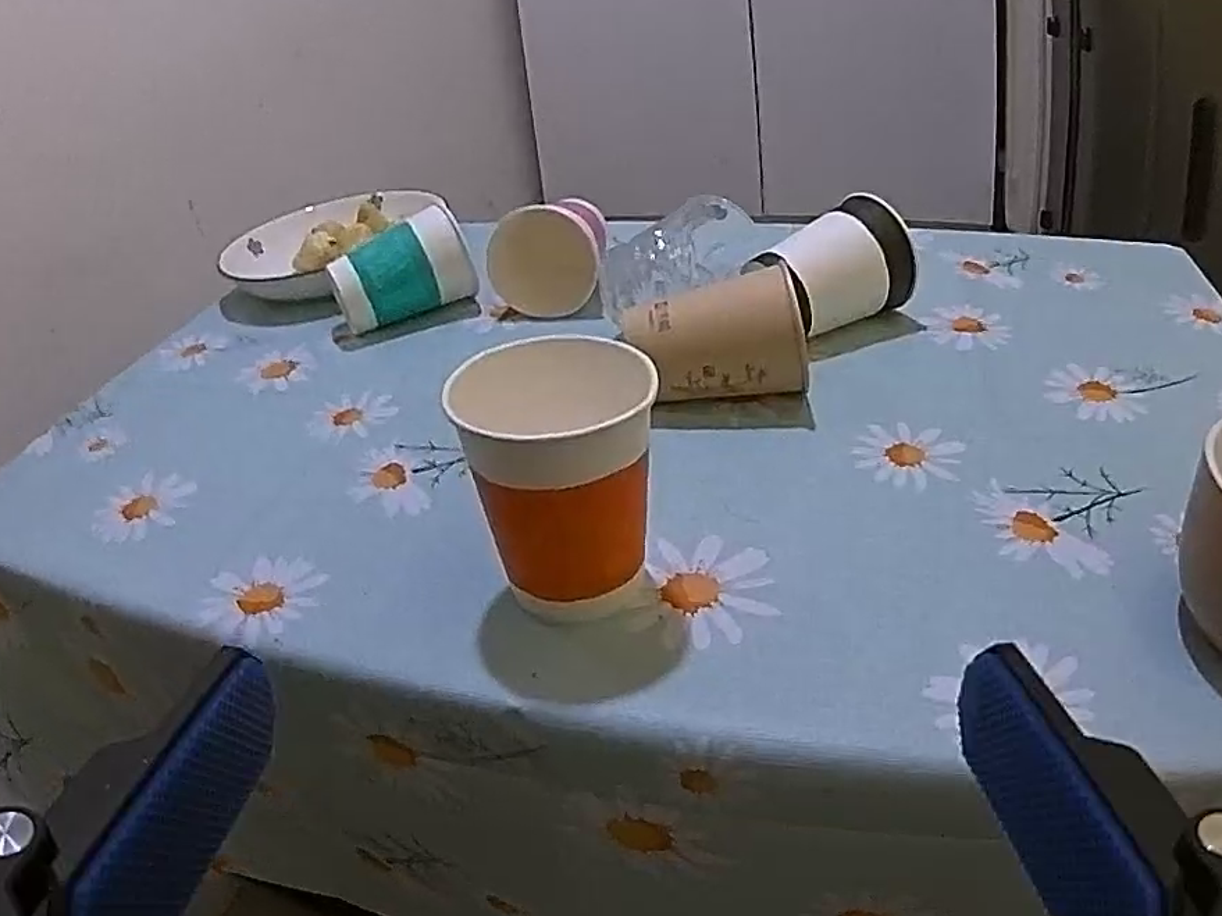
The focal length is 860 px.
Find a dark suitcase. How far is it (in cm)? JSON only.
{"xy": [1155, 96], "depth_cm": 99.4}
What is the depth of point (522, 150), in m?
1.861
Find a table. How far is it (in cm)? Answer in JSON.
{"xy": [900, 612], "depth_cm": 30.4}
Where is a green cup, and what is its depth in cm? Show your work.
Pixel: (399, 284)
Edges: (333, 290), (467, 245)
Apparent size = √((467 - 333)² + (290 - 245)²) = 141 px
Real size ≈ 9.6 cm
Distance from the camera = focal length × real size / apparent size = 860 × 9.6 / 141 = 58.6 cm
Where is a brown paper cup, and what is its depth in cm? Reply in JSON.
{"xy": [726, 341], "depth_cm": 41.5}
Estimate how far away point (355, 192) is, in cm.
129.5
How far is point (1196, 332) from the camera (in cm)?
45.5
